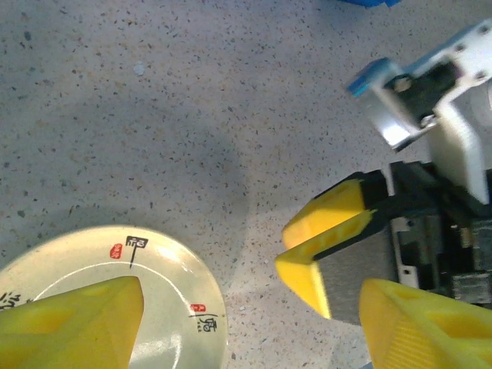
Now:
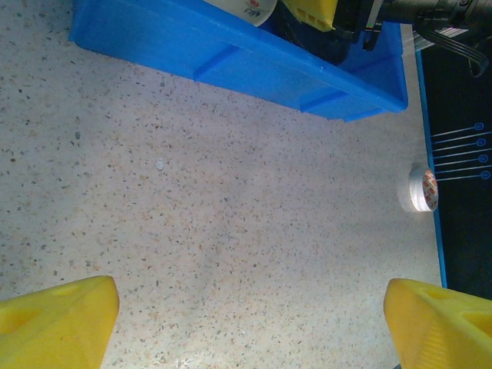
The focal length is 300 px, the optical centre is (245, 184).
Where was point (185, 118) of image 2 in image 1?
[166, 11]
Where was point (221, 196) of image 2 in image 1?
[224, 105]
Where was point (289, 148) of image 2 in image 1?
[312, 46]
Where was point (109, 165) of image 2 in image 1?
[74, 71]
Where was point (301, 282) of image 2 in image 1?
hidden
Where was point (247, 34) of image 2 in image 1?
out of view
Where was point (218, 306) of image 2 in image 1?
[231, 232]
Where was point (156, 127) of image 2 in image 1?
[129, 23]
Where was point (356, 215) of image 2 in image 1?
hidden
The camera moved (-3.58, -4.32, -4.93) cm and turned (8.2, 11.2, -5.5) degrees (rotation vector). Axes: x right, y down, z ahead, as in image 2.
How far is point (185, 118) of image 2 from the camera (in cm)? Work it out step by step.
In image 1: (166, 11)
Lens distortion: small
Without the rotation = (166, 11) rotated by (-8.2, -11.2, 5.5) degrees = (123, 46)
Parallax in y = 46 − 118 = -72 px
Pixels from centre = 46 − 184 = -138 px
Depth = (focal length × move down − pixels from centre × move ahead) / parallax = (300 × (-4.32) − (-138) × (-4.93)) / (-72) = (-1296 − 680.34) / (-72) = -1976.34 / (-72) = 27.4 cm
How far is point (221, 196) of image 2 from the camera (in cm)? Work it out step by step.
In image 1: (224, 105)
Lens distortion: small
Without the rotation = (224, 105) rotated by (-8.2, -11.2, 5.5) degrees = (171, 143)
Parallax in y = 143 − 196 = -53 px
Pixels from centre = 143 − 184 = -41 px
Depth = (focal length × move down − pixels from centre × move ahead) / parallax = (300 × (-4.32) − (-41) × (-4.93)) / (-53) = (-1296 − 202.13) / (-53) = -1498.13 / (-53) = 28.3 cm
